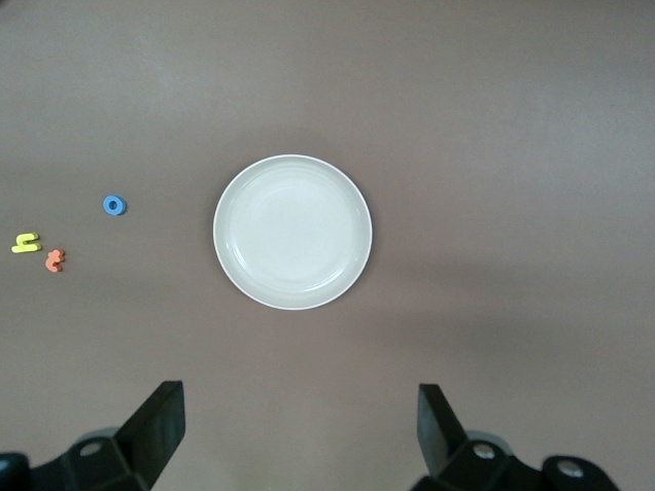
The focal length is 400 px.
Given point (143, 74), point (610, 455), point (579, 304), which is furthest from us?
point (610, 455)

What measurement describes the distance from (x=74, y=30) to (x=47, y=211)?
227mm

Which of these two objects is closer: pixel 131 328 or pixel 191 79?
pixel 191 79

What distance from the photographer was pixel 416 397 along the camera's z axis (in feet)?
1.879

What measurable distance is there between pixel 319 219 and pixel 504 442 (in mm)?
431

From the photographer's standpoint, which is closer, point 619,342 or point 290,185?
point 290,185

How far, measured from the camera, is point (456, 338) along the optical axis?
554 millimetres

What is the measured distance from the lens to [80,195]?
1.696 ft

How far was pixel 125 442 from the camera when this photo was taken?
4.45 inches

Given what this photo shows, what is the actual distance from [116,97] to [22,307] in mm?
319

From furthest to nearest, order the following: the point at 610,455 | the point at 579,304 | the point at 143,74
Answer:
the point at 610,455 > the point at 579,304 > the point at 143,74

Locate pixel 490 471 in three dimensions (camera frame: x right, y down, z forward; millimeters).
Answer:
(40, 55, 96)

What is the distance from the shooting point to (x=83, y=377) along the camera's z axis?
1.875 ft

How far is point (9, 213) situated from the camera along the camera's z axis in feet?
1.714

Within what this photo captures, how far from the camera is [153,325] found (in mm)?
554

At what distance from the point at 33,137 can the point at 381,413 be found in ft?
1.953

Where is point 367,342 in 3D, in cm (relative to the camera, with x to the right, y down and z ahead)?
(5.6, 13.5, 55.7)

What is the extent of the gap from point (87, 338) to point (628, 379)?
0.776 meters

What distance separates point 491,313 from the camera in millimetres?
546

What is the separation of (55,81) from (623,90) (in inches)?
27.54

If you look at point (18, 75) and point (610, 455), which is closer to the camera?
point (18, 75)

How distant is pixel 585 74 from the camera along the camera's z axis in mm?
482

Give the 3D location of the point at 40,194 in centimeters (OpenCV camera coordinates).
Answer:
(-37.3, -6.7, 51.7)
